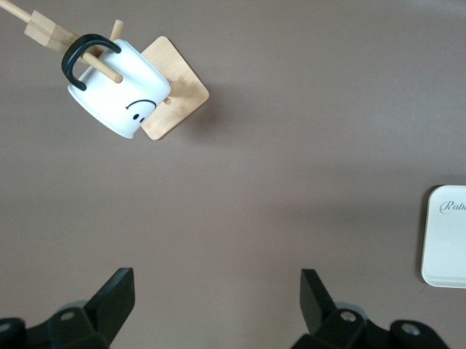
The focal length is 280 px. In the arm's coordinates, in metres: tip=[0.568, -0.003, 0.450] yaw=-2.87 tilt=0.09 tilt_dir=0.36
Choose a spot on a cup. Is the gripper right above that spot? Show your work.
Cup: pixel (121, 105)
Where the gripper would land: (249, 185)
Error right in the image ≈ -0.123 m
Error up in the image ≈ 0.129 m
Image right, in the arm's axes = (cos(yaw), sin(yaw)) = (cos(-2.87), sin(-2.87)) = (-0.963, -0.268)
Image up, in the arm's axes = (-sin(yaw), cos(yaw)) = (0.268, -0.963)
Move = error right × image right + error up × image up = -0.123 × (-0.963, -0.268) + 0.129 × (0.268, -0.963) = (0.153, -0.091) m
Goal = tip + move = (0.568, -0.003) + (0.153, -0.091) = (0.721, -0.094) m
Distance to move = √(0.153² + (-0.091)²) = 0.178 m
Lined up (within 0.02 m)? 0.178 ≥ 0.02, so no
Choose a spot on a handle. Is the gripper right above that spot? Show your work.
Handle: pixel (88, 40)
Where the gripper would land: (249, 185)
Error right in the image ≈ -0.142 m
Error up in the image ≈ 0.189 m
Image right, in the arm's axes = (cos(yaw), sin(yaw)) = (cos(-2.87), sin(-2.87)) = (-0.963, -0.268)
Image up, in the arm's axes = (-sin(yaw), cos(yaw)) = (0.268, -0.963)
Move = error right × image right + error up × image up = -0.142 × (-0.963, -0.268) + 0.189 × (0.268, -0.963) = (0.187, -0.144) m
Goal = tip + move = (0.568, -0.003) + (0.187, -0.144) = (0.755, -0.147) m
Distance to move = √(0.187² + (-0.144)²) = 0.236 m
Lined up (within 0.02 m)? 0.236 ≥ 0.02, so no
